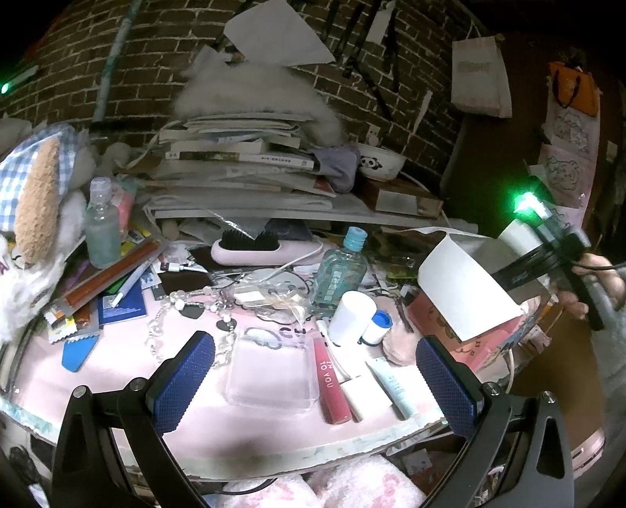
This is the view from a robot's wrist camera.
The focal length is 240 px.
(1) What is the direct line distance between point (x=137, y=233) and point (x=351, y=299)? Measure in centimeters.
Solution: 31.1cm
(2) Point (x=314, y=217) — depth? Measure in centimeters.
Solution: 37.3cm
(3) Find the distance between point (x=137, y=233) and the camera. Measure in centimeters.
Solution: 28.1cm
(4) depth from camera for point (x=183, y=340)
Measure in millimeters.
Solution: 200mm
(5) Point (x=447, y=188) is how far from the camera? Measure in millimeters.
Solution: 784mm
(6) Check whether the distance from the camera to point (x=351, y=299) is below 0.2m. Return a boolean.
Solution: False
